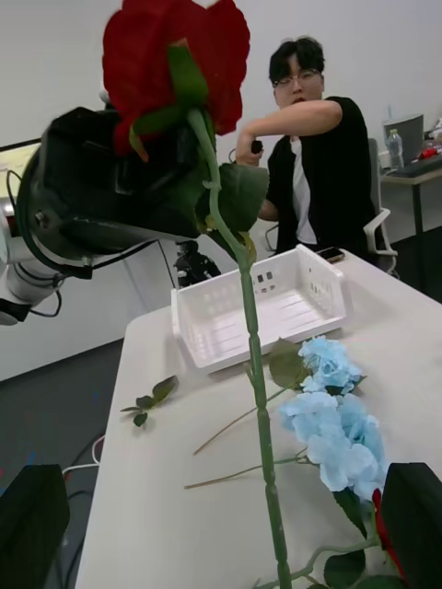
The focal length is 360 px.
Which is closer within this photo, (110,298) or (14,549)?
(14,549)

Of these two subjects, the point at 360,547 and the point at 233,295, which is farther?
the point at 233,295

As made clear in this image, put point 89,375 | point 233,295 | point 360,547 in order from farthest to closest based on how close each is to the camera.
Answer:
point 89,375 → point 233,295 → point 360,547

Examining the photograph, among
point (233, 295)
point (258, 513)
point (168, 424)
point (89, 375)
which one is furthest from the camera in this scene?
point (89, 375)

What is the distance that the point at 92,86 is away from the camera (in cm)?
200.5

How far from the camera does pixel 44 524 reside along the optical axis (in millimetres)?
89

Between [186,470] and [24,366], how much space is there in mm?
2548

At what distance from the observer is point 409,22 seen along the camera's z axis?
6.712 feet

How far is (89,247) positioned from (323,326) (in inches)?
22.68

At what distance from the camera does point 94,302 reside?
2532 mm

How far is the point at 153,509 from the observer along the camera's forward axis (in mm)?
523

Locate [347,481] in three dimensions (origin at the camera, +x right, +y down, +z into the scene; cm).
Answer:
(14.7, 20.9, 40.3)

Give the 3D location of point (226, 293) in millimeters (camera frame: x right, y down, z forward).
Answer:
(28, -7, 961)

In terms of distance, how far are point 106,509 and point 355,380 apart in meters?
0.44

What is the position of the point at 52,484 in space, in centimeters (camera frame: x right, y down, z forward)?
(-4.3, 5.0, 9.5)

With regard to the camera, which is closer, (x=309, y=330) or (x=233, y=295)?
(x=309, y=330)

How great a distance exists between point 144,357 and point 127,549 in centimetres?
49.0

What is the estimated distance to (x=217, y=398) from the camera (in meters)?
0.70

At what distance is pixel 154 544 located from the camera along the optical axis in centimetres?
47.5

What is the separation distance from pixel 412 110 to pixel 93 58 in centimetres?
192.2

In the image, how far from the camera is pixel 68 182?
0.718 ft

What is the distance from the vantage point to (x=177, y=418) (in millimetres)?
685

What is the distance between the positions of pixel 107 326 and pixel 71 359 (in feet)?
1.45
